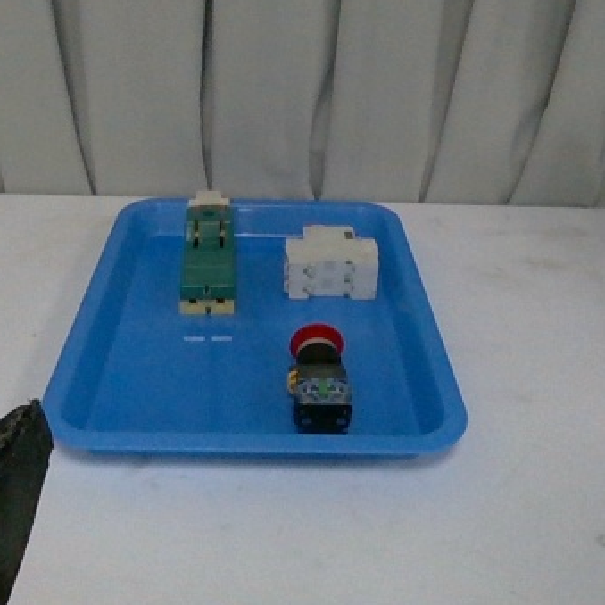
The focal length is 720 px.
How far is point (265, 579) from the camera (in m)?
0.371
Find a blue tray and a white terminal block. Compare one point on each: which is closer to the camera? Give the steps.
Blue tray: pixel (152, 377), depth: about 50.8 cm
White terminal block: pixel (331, 261), depth: about 58.0 cm
Comparison: 50.8 < 58.0
Answer: blue tray
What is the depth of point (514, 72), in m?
0.666
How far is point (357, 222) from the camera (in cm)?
67.4
